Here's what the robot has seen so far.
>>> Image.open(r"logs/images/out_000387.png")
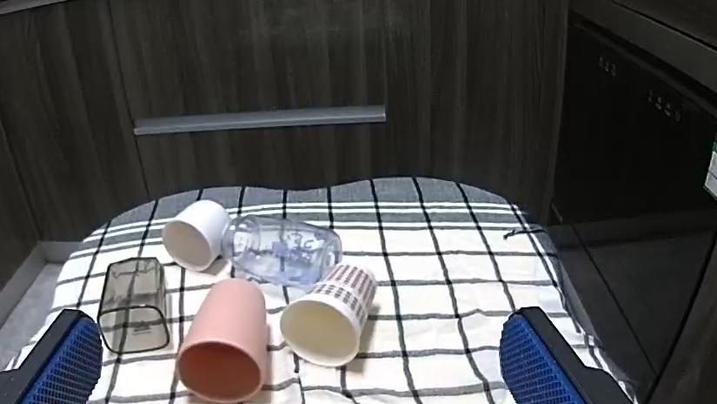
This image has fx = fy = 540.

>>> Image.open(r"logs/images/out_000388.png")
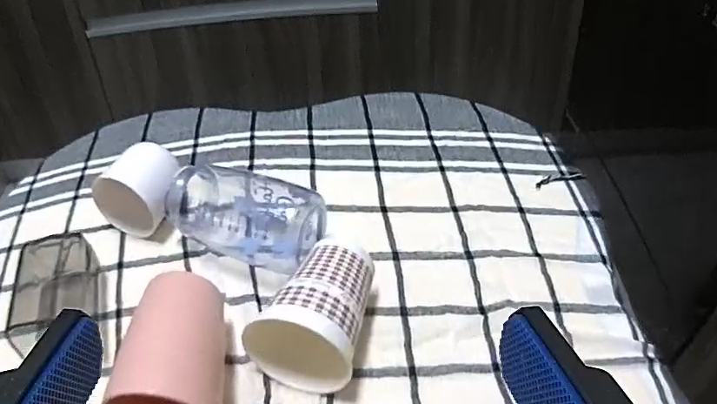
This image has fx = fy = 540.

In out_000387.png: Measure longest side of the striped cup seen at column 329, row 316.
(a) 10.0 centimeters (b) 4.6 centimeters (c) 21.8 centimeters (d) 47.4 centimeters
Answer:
a
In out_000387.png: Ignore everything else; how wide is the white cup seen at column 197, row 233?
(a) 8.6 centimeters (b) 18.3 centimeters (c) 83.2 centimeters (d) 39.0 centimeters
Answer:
a
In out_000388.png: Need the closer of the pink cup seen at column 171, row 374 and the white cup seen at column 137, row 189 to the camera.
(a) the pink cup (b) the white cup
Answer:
a
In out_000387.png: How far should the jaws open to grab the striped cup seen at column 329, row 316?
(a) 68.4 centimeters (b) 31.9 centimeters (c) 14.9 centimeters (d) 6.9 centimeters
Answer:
d
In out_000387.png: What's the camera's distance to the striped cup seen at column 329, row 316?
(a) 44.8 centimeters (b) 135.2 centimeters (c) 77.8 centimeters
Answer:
a
